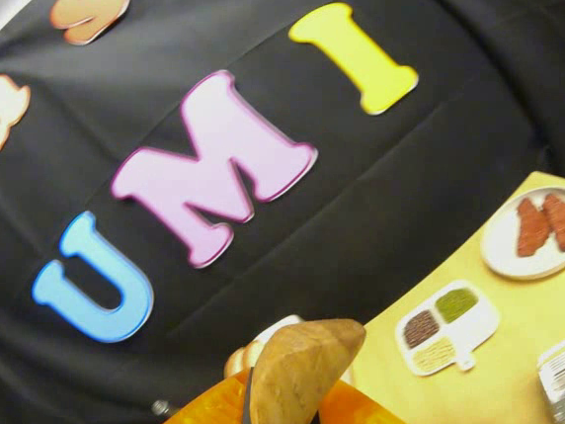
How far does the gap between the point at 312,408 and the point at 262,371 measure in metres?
0.023

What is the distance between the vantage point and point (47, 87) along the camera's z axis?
537 mm

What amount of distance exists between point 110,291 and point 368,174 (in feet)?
2.106

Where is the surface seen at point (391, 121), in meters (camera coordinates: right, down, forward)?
(0.238, -0.227, 0.637)

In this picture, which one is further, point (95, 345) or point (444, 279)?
point (95, 345)

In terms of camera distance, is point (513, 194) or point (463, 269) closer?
point (463, 269)

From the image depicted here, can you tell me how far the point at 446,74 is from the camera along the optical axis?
0.638 metres

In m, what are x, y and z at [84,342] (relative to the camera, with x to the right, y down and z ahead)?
(-0.515, 0.377, 0.633)

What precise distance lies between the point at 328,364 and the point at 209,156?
56.6 cm

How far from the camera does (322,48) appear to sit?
0.604 metres

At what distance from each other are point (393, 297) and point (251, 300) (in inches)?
12.96

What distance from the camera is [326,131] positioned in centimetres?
62.5

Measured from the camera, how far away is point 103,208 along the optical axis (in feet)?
1.949

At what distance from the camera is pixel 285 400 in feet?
0.271

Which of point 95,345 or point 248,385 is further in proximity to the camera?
point 95,345

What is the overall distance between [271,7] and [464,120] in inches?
21.69

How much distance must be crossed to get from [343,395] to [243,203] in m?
0.538

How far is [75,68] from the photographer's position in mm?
541

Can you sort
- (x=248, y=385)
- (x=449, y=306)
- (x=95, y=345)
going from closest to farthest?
(x=248, y=385) < (x=449, y=306) < (x=95, y=345)

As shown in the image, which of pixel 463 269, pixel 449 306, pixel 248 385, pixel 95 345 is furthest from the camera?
pixel 95 345

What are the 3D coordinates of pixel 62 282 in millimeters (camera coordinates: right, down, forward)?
(-525, 183, 603)

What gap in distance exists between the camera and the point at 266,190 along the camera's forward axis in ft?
2.041

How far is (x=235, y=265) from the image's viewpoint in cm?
64.1
